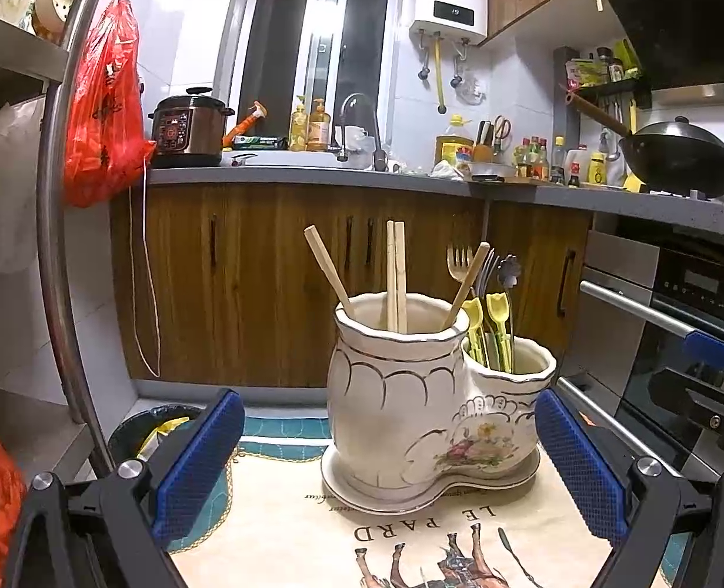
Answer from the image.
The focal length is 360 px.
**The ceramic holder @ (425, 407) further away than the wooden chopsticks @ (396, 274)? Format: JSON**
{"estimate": false}

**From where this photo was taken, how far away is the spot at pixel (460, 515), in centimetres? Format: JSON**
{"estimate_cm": 23.1}

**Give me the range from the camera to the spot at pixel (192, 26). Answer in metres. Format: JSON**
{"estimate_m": 1.109}

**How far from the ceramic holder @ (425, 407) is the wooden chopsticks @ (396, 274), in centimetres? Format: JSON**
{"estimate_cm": 9.9}

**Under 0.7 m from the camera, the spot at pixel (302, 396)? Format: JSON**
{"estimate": false}

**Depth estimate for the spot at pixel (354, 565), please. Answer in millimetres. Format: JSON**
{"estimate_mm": 187}

